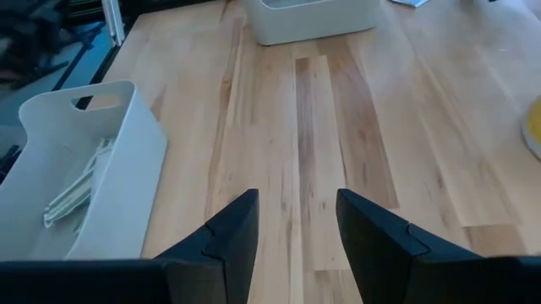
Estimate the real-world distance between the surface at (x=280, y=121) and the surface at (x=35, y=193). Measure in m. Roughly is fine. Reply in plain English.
It comes to 0.27 metres.
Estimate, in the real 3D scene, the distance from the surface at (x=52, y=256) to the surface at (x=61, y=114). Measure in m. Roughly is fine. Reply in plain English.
It comes to 0.16 metres.
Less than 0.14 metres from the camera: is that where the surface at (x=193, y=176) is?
no
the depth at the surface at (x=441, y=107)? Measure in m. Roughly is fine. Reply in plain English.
It's about 0.29 metres away.
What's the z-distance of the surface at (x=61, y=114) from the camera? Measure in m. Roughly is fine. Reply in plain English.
Roughly 0.31 metres from the viewpoint.
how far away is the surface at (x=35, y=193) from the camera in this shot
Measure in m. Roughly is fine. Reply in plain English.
Its depth is about 0.29 metres.
